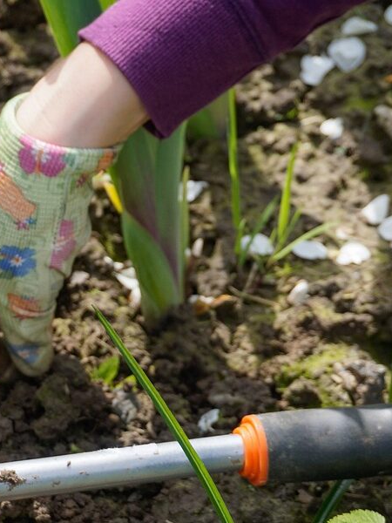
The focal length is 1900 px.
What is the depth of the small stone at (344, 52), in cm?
100.8
